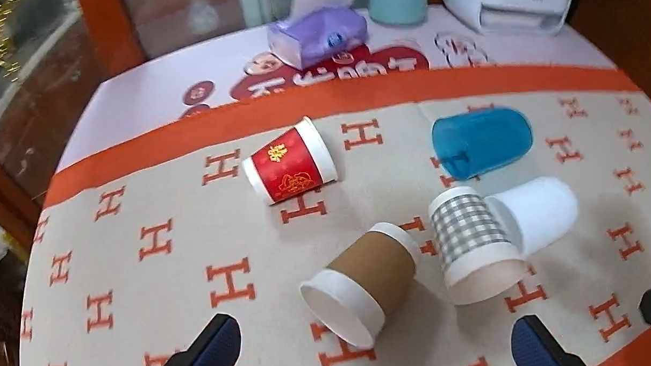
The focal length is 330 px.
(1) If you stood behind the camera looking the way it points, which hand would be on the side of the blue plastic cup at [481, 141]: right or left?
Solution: Right
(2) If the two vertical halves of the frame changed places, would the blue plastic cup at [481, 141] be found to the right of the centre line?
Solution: No
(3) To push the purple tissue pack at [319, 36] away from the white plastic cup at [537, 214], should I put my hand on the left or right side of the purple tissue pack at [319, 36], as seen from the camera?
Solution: Right
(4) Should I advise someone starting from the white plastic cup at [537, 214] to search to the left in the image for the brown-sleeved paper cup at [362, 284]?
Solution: Yes
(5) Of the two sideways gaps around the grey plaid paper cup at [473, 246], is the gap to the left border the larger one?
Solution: Yes
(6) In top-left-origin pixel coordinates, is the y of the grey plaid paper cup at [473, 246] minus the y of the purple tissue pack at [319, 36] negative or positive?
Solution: Positive
